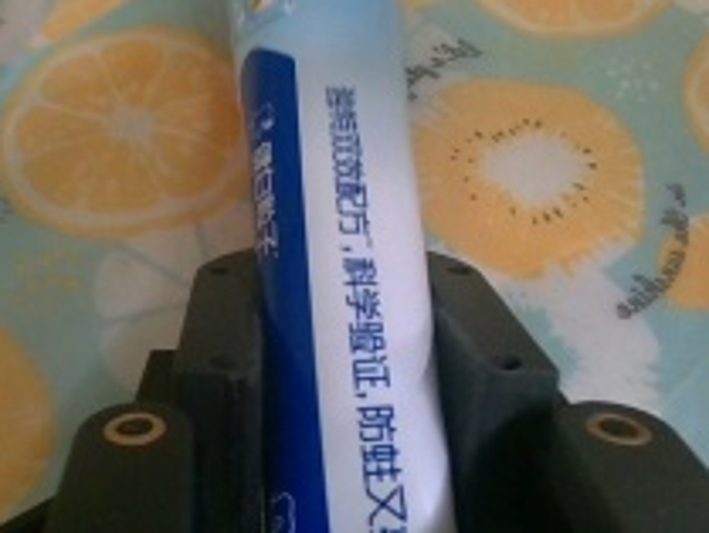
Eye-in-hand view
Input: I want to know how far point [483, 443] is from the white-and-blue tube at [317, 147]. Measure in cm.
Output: 4.0 centimeters
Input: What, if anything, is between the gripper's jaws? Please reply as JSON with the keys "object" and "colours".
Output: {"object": "tube", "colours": ["white", "blue"]}
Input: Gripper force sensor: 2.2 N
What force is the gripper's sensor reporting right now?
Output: 2.2 N
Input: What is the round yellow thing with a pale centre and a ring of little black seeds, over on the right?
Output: A printed fruit slice
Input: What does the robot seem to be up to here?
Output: Gripping or picking up a tube
